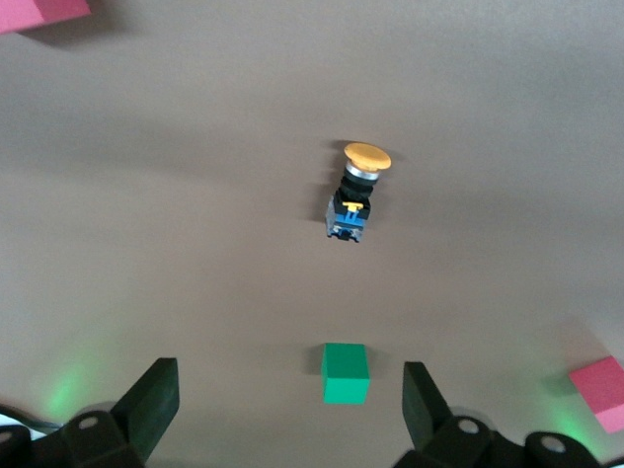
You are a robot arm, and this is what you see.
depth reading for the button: 12.4 in
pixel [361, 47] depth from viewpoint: 11.1 in
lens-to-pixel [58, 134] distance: 12.3 in
